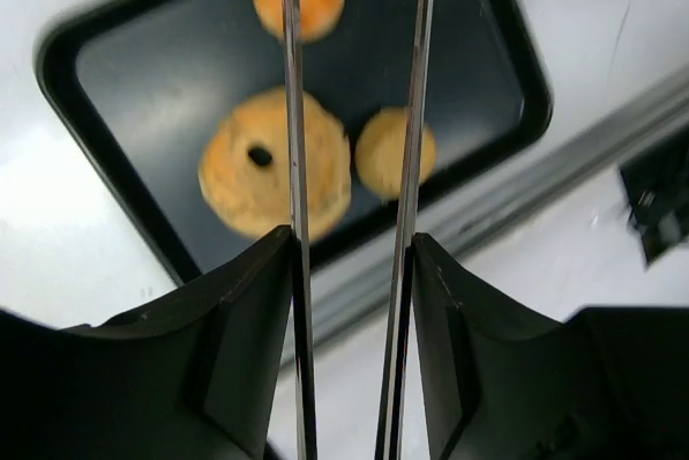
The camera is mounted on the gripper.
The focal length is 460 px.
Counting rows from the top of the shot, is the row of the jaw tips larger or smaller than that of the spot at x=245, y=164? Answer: larger
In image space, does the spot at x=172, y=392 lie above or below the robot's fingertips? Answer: below
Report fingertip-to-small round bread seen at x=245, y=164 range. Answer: approximately 194 mm
